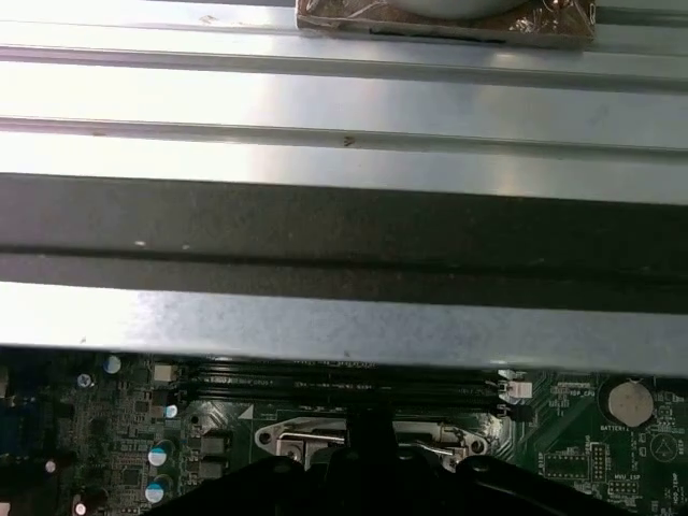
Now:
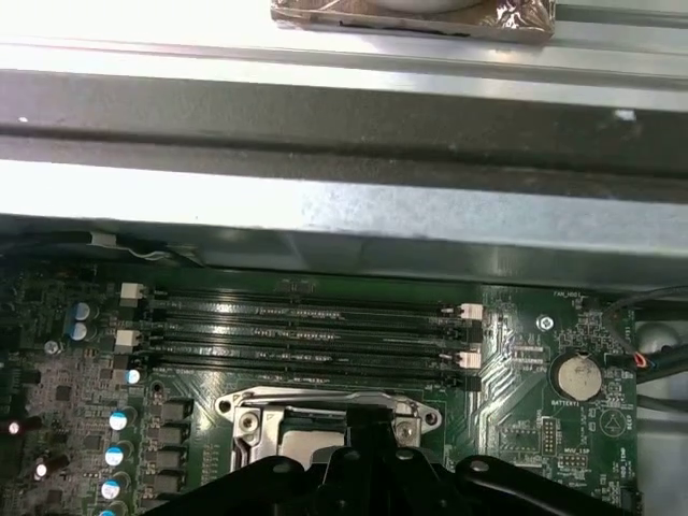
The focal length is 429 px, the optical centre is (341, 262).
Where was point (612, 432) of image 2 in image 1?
[663, 457]
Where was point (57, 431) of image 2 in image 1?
[93, 466]
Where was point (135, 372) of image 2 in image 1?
[174, 407]
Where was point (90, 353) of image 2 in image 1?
[124, 385]
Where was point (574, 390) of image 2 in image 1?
[625, 416]
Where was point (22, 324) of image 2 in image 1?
[52, 359]
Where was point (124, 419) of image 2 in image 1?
[163, 455]
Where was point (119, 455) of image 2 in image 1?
[160, 491]
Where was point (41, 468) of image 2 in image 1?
[80, 507]
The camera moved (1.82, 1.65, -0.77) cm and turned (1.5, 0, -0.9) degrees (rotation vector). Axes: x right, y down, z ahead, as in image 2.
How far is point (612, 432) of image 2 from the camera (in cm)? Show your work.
Match in image 1: (663, 457)
Lens distortion: small
With the camera's turn undone = (663, 457) rotated by (-1.5, 0, 0.9) degrees = (664, 476)
Shift in x = 664 - 612 = 52 px
Pixels from centre = 664 - 341 = 323 px
Depth = (focal length * move right - pixels from centre * move ahead) / shift = (429 * 1.82 - 323 * (-0.77)) / 52 = (780.78 - (-248.71)) / 52 = 1029.49 / 52 = 19.8 cm
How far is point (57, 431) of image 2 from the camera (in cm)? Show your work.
Match in image 1: (93, 466)
Lens distortion: small
With the camera's turn undone = (93, 466) rotated by (-1.5, 0, 0.9) degrees = (87, 476)
Shift in y = 476 - 431 = 45 px
Pixels from centre = 476 - 262 = 214 px
Depth = (focal length * move down - pixels from centre * move ahead) / shift = (429 * 1.65 - 214 * (-0.77)) / 45 = (707.85 - (-164.78)) / 45 = 872.63 / 45 = 19.4 cm
